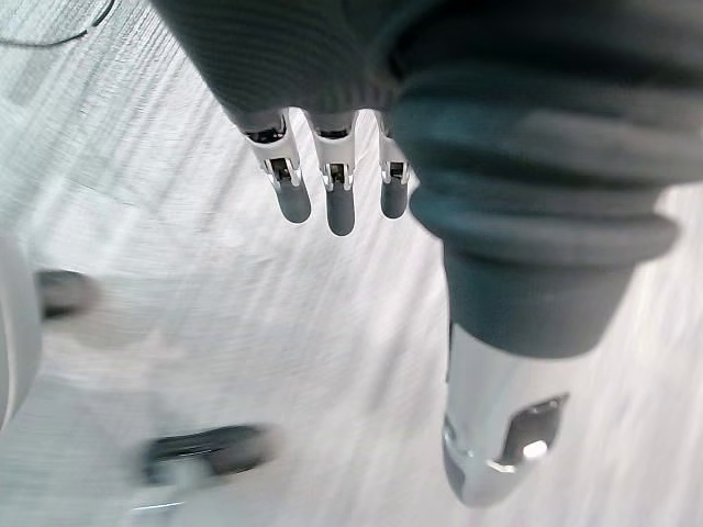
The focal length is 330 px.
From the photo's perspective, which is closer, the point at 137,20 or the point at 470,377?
the point at 470,377

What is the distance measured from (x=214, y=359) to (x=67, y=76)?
1.521ft

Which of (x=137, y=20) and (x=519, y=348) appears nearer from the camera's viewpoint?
(x=519, y=348)

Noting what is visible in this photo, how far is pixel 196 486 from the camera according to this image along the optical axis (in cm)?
46.3

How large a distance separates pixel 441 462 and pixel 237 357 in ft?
1.377

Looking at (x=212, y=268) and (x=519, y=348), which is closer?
(x=519, y=348)

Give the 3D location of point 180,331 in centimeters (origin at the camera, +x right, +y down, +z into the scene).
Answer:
(-26.2, 8.6, 48.2)

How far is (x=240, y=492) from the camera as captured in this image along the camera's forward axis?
0.480 metres

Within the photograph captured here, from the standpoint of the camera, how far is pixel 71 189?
46.2cm

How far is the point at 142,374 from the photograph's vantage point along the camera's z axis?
0.460 meters

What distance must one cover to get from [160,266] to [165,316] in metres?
0.074

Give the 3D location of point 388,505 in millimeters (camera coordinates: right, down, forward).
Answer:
(47, 399, 563)

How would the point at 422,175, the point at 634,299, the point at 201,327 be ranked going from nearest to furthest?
the point at 422,175 → the point at 201,327 → the point at 634,299

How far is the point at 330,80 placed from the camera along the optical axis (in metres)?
0.066

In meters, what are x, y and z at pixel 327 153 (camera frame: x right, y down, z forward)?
(-0.013, -0.048, 0.134)

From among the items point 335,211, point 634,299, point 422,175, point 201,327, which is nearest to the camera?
point 422,175

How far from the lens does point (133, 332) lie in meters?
0.464

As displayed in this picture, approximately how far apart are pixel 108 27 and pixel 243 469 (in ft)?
2.281

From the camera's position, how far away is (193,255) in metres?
0.500

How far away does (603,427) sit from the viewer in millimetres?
794

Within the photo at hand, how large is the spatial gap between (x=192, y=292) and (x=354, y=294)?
25.5 cm

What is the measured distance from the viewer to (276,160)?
0.137 meters

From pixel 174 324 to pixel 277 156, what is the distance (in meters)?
0.437
